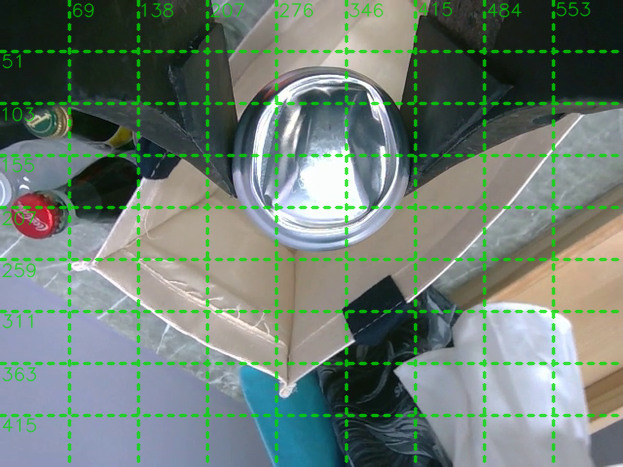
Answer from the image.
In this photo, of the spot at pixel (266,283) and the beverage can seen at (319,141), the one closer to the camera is the beverage can seen at (319,141).
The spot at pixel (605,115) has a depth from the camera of 41.9 centimeters.
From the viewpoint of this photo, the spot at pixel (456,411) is 20.2 centimeters away.
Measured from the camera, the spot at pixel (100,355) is 48.3 centimeters away.
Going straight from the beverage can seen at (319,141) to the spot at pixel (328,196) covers 1.8 centimeters.
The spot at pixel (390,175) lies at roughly 12.0 centimeters from the camera.
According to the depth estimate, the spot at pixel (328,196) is 12.1 centimeters from the camera.
